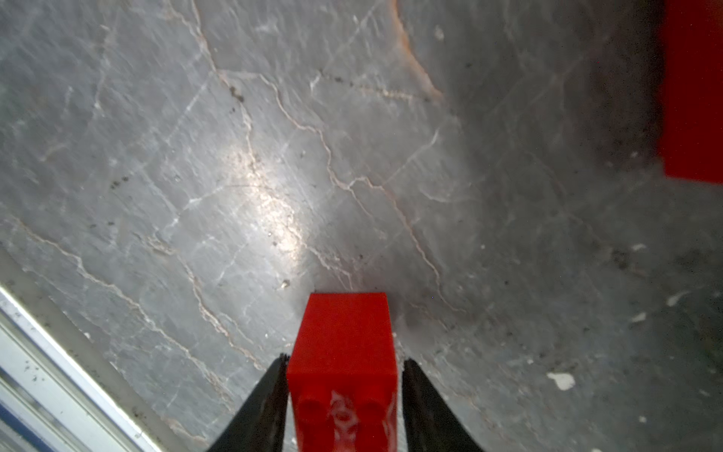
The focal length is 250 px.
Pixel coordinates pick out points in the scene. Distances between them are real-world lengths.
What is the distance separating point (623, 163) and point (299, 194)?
11.2 cm

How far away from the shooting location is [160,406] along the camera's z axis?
13.2 cm

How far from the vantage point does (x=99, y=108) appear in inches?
3.51

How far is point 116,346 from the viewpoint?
0.122 m

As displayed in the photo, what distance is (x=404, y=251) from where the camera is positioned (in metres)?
0.099

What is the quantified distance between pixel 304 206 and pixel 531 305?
99 mm

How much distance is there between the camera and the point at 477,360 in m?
0.113

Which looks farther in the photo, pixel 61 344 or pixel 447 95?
pixel 61 344

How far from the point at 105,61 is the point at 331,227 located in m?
0.092

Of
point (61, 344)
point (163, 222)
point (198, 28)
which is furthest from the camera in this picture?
point (61, 344)

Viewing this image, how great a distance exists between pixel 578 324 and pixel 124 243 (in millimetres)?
190

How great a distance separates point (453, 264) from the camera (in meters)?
0.100

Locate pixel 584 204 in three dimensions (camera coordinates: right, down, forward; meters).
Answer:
(0.084, -0.007, 0.090)

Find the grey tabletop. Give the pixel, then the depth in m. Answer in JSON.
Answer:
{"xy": [234, 156], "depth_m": 0.092}

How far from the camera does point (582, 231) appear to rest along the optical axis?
3.65 inches

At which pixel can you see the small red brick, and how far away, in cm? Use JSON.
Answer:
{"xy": [346, 329], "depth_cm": 8.7}

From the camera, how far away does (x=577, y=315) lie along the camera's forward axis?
103 mm

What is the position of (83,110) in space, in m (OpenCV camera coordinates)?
(-0.094, -0.038, 0.090)
